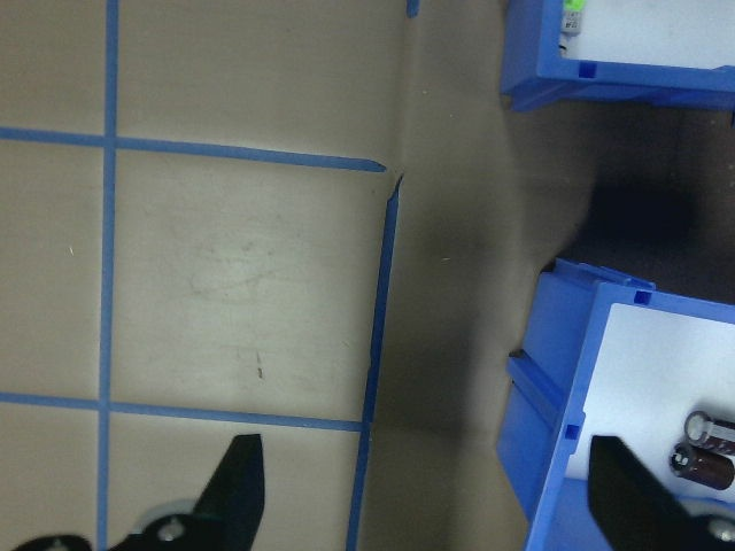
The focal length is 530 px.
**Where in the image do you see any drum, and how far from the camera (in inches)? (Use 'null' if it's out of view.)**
null

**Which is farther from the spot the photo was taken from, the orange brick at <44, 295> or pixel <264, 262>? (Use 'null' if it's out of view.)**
null

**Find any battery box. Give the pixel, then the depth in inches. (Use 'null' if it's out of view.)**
<563, 380>, 15 in

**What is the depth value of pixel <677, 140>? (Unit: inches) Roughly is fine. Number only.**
18

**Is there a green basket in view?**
no

